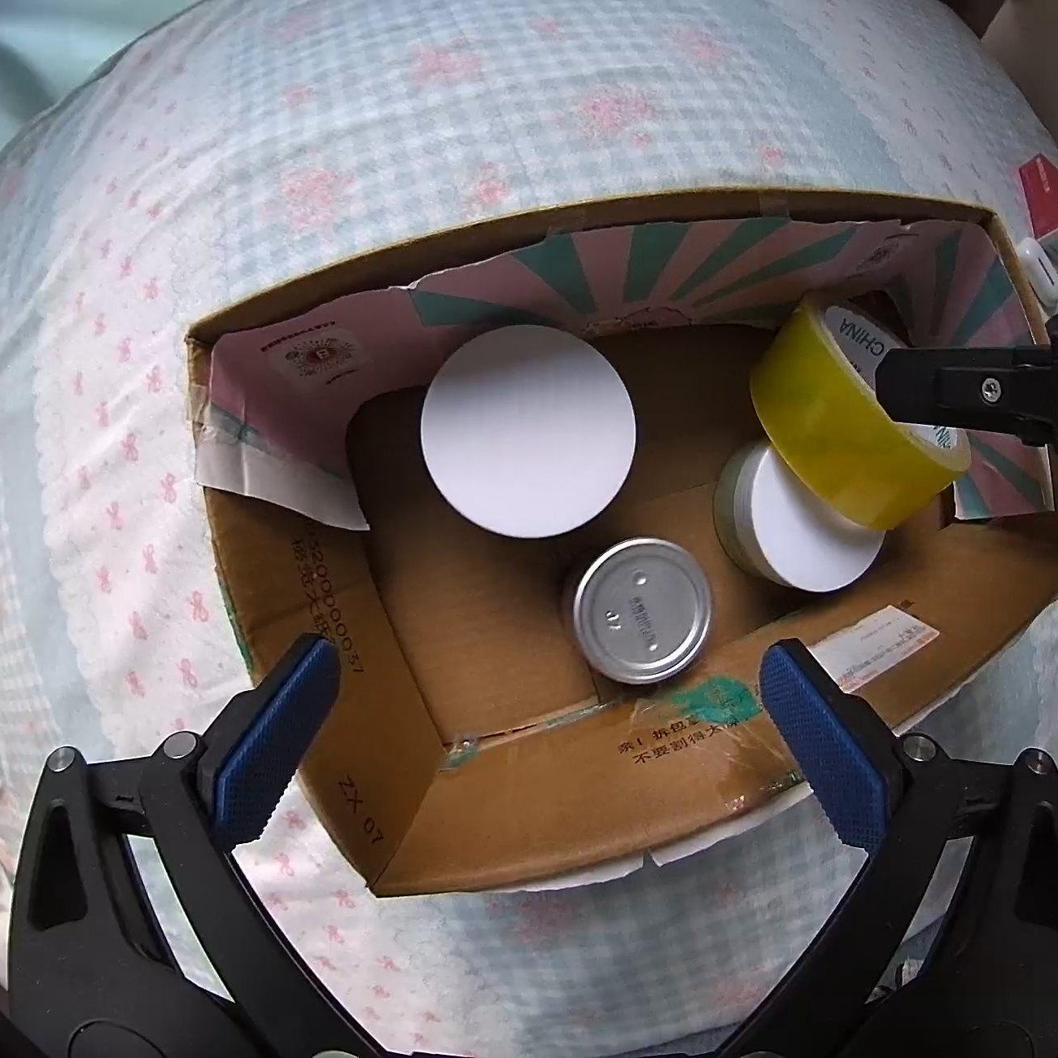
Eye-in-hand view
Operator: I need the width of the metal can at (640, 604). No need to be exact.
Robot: 5 centimetres
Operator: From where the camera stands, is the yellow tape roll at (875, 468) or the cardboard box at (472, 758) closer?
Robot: the yellow tape roll
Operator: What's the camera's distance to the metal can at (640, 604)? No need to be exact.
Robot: 17 centimetres
